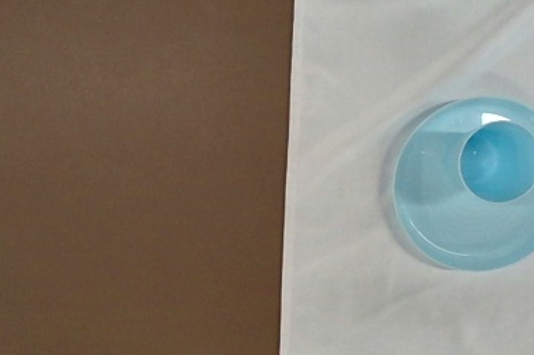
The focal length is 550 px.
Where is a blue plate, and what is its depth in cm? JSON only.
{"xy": [482, 169], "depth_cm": 58.4}
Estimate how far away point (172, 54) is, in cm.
58.8
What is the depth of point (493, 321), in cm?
61.8
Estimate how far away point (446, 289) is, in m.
0.614
